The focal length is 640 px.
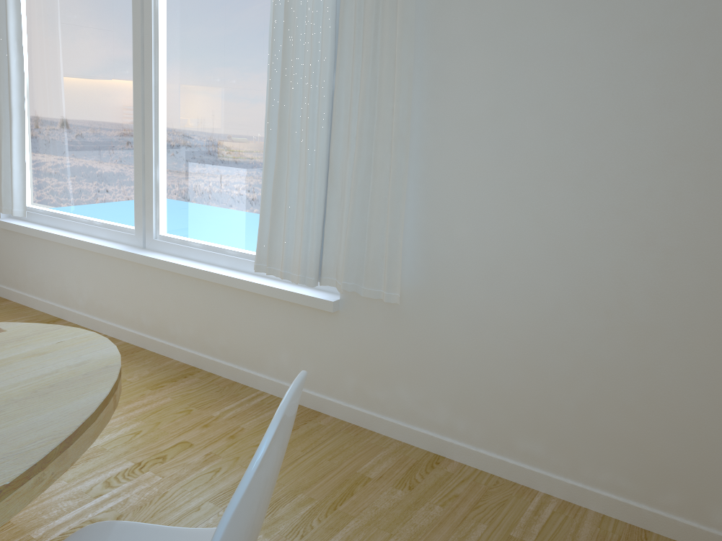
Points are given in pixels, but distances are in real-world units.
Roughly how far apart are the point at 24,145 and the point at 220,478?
2.61 m

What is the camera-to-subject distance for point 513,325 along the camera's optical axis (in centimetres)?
236

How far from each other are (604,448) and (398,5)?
1.75 metres

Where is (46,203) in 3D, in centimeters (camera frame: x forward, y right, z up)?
(404, -200, 43)

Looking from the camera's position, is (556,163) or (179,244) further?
(179,244)

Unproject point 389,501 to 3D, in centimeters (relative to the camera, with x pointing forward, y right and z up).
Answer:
(231, 10, -81)

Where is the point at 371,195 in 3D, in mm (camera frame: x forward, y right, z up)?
(2517, 40, 298)

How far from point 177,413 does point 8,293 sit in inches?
84.4

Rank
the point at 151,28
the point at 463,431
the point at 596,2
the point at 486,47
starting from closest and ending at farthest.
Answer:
the point at 596,2
the point at 486,47
the point at 463,431
the point at 151,28

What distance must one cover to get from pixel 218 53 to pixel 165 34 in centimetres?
40

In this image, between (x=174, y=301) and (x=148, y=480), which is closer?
(x=148, y=480)

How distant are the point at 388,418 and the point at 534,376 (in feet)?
2.27

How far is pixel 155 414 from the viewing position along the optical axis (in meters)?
2.84

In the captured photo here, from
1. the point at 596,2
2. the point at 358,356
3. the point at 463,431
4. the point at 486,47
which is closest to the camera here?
the point at 596,2

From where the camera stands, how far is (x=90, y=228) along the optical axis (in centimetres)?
378

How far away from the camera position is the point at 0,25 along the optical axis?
3.71m

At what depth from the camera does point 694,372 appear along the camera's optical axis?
2060 mm

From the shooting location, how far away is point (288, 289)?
2893mm

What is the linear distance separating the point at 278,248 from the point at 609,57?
1502 millimetres

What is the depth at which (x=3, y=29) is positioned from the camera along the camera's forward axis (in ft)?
12.2

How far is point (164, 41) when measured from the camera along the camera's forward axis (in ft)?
10.6

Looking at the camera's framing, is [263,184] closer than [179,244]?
Yes

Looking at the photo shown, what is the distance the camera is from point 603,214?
2.12 m
